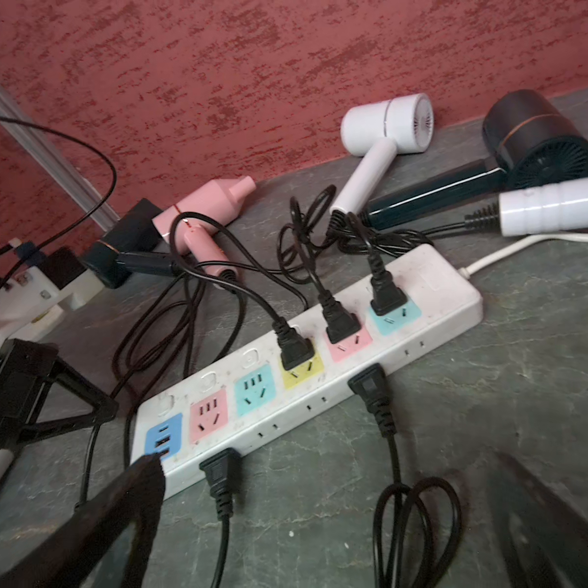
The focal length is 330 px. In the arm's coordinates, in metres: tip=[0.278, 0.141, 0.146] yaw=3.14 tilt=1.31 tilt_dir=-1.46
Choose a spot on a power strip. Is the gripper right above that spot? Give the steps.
Power strip: at (239, 403)
Where the gripper would land: (419, 567)
Offset right in the picture ≈ -0.115 m
Offset up in the picture ≈ 0.099 m
Picture right, in the arm's axes = (cos(yaw), sin(yaw)) = (cos(3.14), sin(3.14)) = (-1.000, 0.002)
Picture up, in the arm's axes = (-sin(yaw), cos(yaw)) = (-0.002, -1.000)
Move = offset right × picture right + offset up × picture up = -0.115 × (-1.000, 0.002) + 0.099 × (-0.002, -1.000) = (0.115, -0.099) m
Goal = tip + move = (0.278, 0.141) + (0.115, -0.099) = (0.393, 0.042) m
Length of the move = √(0.115² + (-0.099)²) = 0.152 m
Lined up (within 0.02 m)? 0.152 ≥ 0.02, so no
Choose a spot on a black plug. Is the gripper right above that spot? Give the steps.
Black plug: at (367, 384)
Where the gripper would land: (419, 567)
Offset right in the picture ≈ -0.013 m
Offset up in the picture ≈ 0.096 m
Picture right, in the arm's axes = (cos(yaw), sin(yaw)) = (cos(3.14), sin(3.14)) = (-1.000, 0.002)
Picture up, in the arm's axes = (-sin(yaw), cos(yaw)) = (-0.002, -1.000)
Move = offset right × picture right + offset up × picture up = -0.013 × (-1.000, 0.002) + 0.096 × (-0.002, -1.000) = (0.013, -0.096) m
Goal = tip + move = (0.278, 0.141) + (0.013, -0.096) = (0.291, 0.045) m
Length of the move = √(0.013² + (-0.096)²) = 0.097 m
Lined up (within 0.02 m)? 0.097 ≥ 0.02, so no
